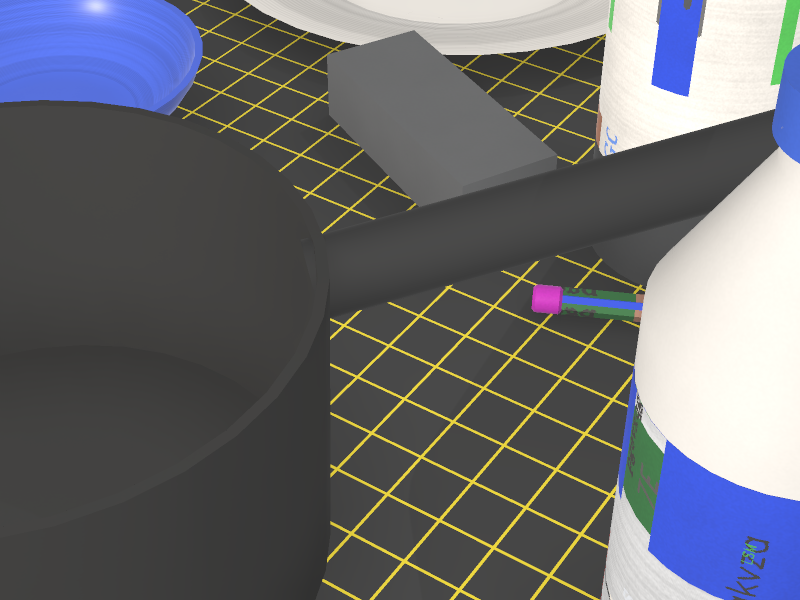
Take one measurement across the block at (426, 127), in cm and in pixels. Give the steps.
Real size ≈ 4.9 cm
Edges: (387, 173), (469, 79)
Apparent size = √((469 - 387)² + (173 - 79)²) = 125 px
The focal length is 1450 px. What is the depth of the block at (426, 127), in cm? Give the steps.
Distance from the camera = focal length · real size / apparent size = 1450 · 4.9 / 125 = 56.8 cm
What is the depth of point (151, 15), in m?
0.606
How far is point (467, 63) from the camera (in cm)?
62.5
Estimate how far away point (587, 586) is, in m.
0.406
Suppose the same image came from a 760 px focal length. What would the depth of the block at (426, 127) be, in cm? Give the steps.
Distance from the camera = focal length · real size / apparent size = 760 · 4.9 / 125 = 29.8 cm
